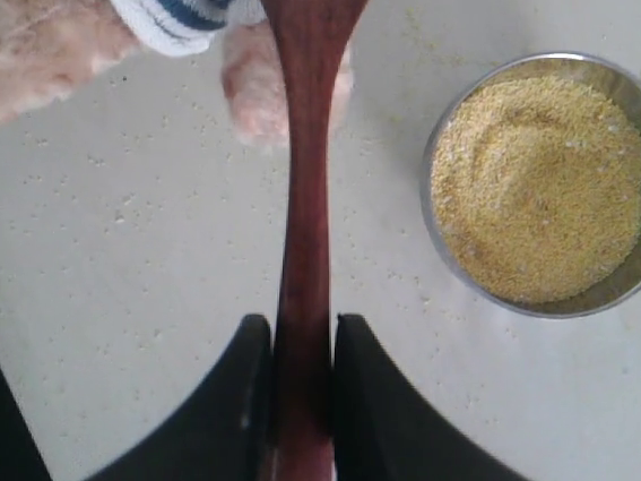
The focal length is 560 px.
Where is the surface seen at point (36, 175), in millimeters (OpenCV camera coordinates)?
(-172, -39, 335)

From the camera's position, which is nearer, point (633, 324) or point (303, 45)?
point (303, 45)

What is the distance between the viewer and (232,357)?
0.096m

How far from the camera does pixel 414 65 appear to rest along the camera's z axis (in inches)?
13.81

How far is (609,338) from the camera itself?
370mm

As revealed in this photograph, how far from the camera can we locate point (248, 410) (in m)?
0.081

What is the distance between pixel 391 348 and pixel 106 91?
238 millimetres

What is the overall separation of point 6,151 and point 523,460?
1.223ft

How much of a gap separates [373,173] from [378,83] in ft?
0.189

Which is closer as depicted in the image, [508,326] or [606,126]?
[606,126]

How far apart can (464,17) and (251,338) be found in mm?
313

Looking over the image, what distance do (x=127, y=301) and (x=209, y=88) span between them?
0.461 feet

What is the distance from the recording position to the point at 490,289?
30.9 cm

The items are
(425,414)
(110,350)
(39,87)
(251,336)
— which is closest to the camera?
(425,414)

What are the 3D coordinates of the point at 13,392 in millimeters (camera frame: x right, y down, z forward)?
(-184, 90, 338)

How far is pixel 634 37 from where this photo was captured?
0.363m

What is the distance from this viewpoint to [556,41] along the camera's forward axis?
35.8 cm

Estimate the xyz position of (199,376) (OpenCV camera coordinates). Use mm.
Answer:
(-74, 83, 347)

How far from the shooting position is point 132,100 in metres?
0.338

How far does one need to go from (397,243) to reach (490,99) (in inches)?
4.06

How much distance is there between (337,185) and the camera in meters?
0.351

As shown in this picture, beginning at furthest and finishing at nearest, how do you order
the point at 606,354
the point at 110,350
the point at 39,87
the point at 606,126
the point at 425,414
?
the point at 606,354, the point at 110,350, the point at 606,126, the point at 39,87, the point at 425,414
